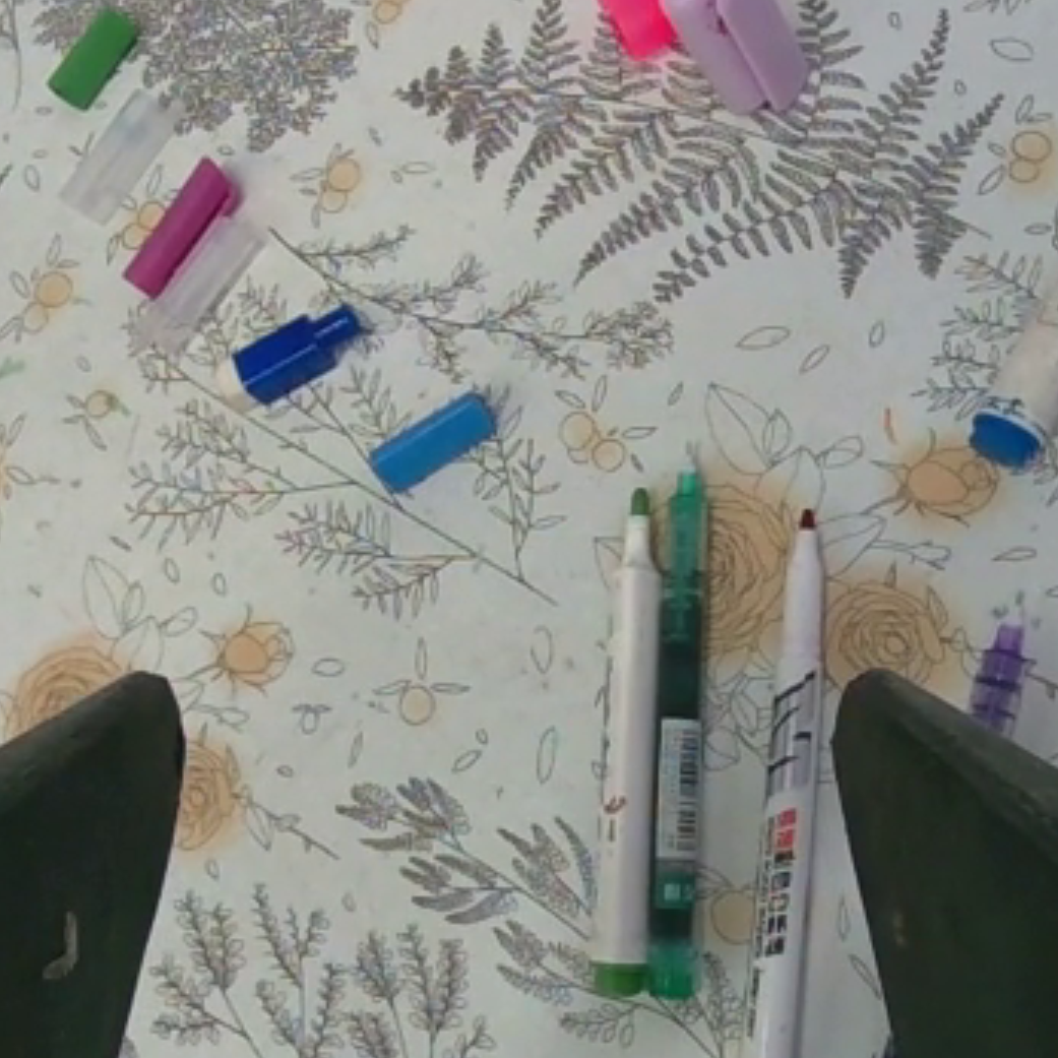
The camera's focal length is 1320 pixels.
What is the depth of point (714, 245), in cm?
32.6
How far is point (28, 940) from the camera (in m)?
0.10
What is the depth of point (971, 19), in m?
0.32
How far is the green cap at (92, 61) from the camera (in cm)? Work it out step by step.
Actual span: about 3.1 cm
Edges: (65, 98), (127, 15)
Apparent span = sqrt((127 - 65)^2 + (98 - 15)^2) = 104 px
Depth = focal length * actual span / apparent span = 1320 * 3.1 / 104 = 39.3 cm
